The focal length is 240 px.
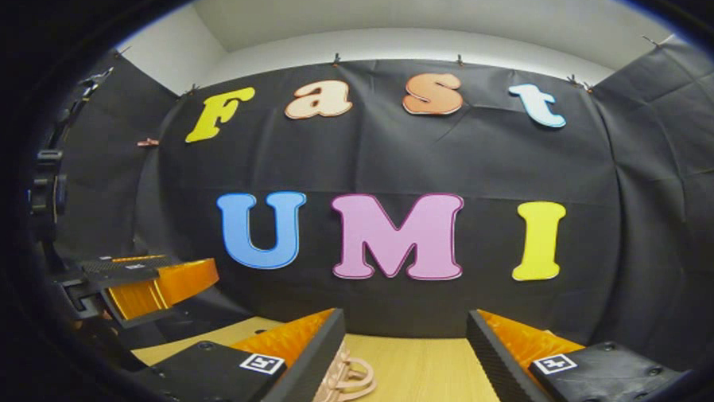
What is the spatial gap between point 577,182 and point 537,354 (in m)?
0.793

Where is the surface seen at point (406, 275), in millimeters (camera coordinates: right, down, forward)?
(134, 234, 629)

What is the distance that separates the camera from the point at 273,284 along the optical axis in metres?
0.723

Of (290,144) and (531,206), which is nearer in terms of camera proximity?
(531,206)

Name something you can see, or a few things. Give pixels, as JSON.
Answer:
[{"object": "suitcase handle", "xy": [347, 384]}]

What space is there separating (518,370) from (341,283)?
661 mm

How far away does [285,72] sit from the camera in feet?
2.507

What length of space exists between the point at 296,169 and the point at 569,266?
37.30 inches

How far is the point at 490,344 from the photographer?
0.256 ft

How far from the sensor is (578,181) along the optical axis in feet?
1.697

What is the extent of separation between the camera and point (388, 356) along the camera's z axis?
0.581m

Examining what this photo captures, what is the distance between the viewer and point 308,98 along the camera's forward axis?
739 mm

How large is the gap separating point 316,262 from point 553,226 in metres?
0.734

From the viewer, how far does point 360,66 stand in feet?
2.357

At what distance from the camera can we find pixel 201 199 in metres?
0.688

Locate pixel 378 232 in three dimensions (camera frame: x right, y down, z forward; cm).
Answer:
(5.8, 9.7, 64.5)

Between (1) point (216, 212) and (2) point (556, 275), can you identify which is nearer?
(2) point (556, 275)

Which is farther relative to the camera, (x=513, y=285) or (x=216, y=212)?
(x=216, y=212)
